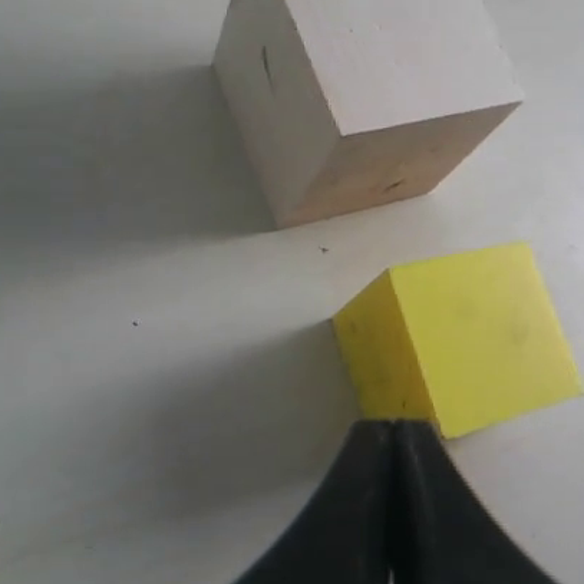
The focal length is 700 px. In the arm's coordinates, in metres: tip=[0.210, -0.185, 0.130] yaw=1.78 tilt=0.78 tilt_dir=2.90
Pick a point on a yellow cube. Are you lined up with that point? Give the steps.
Yellow cube: at (454, 342)
Going straight down, the gripper lands at: (224, 501)
Gap right in the image ≈ 0.060 m
Gap up in the image ≈ 0.051 m
Image right, in the arm's axes = (cos(yaw), sin(yaw)) = (cos(1.78), sin(1.78)) = (-0.208, 0.978)
Image up, in the arm's axes = (-sin(yaw), cos(yaw)) = (-0.978, -0.208)
Move = gap right · image right + gap up · image up = 0.060 · (-0.208, 0.978) + 0.051 · (-0.978, -0.208) = (-0.062, 0.048) m
Goal = tip + move = (0.210, -0.185) + (-0.062, 0.048) = (0.148, -0.137) m
Distance to move = √((-0.062)² + 0.048²) = 0.078 m
Lined up (within 0.02 m)? 0.078 ≥ 0.02, so no
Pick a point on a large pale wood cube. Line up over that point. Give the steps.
Large pale wood cube: at (368, 81)
Going straight down, the gripper lands at: (224, 501)
Gap right in the image ≈ 0.022 m
Gap up in the image ≈ 0.131 m
Image right, in the arm's axes = (cos(yaw), sin(yaw)) = (cos(1.78), sin(1.78)) = (-0.208, 0.978)
Image up, in the arm's axes = (-sin(yaw), cos(yaw)) = (-0.978, -0.208)
Move = gap right · image right + gap up · image up = 0.022 · (-0.208, 0.978) + 0.131 · (-0.978, -0.208) = (-0.133, -0.006) m
Goal = tip + move = (0.210, -0.185) + (-0.133, -0.006) = (0.077, -0.191) m
Distance to move = √((-0.133)² + (-0.006)²) = 0.133 m
Lined up to begin with (within 0.02 m)? 0.133 ≥ 0.02, so no
